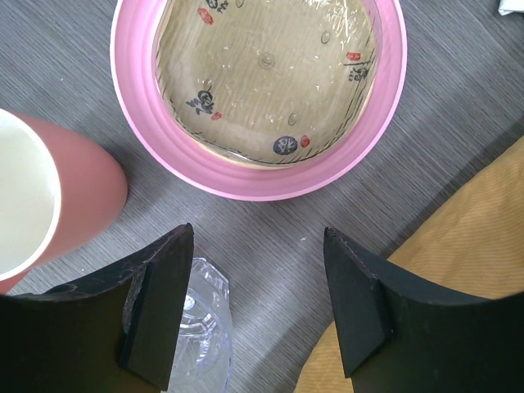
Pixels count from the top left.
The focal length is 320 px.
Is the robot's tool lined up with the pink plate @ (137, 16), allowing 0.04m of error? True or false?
False
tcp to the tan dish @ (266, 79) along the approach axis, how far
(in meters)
0.129
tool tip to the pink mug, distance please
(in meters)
0.091
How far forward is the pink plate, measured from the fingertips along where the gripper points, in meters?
0.150
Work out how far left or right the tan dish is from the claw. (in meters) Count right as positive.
0.004
